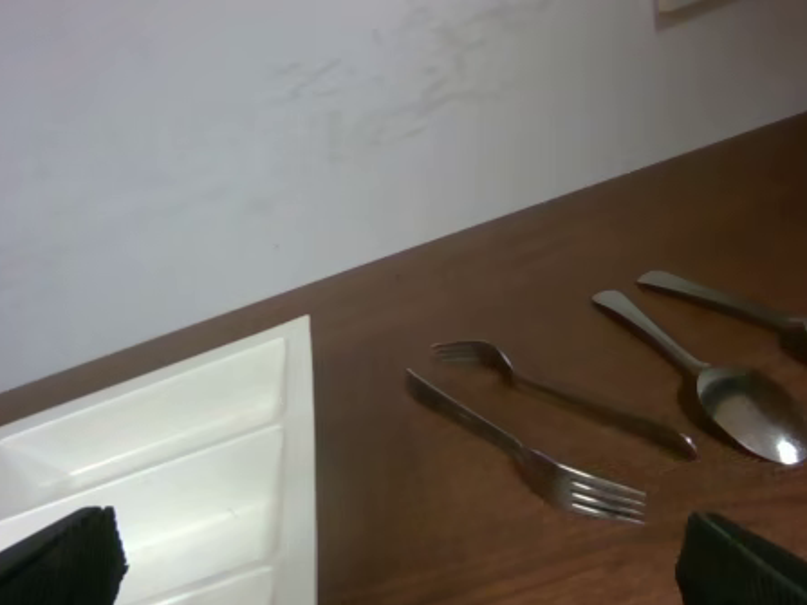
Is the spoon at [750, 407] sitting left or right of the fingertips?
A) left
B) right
B

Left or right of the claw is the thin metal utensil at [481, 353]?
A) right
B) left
A

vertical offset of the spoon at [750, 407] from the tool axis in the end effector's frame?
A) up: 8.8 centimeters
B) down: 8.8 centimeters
B

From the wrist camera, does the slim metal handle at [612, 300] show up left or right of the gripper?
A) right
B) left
A

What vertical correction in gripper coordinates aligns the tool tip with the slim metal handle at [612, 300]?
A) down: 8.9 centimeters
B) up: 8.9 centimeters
A

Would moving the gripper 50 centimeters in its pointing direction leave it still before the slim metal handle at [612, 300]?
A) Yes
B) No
B

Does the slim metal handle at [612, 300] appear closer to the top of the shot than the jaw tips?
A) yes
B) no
A

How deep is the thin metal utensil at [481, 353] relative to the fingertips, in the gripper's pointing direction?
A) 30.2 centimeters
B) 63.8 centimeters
A

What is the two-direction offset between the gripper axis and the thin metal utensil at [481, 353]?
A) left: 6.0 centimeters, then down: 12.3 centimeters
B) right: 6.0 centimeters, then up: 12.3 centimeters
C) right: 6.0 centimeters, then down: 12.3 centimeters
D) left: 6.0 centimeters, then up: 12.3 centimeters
C

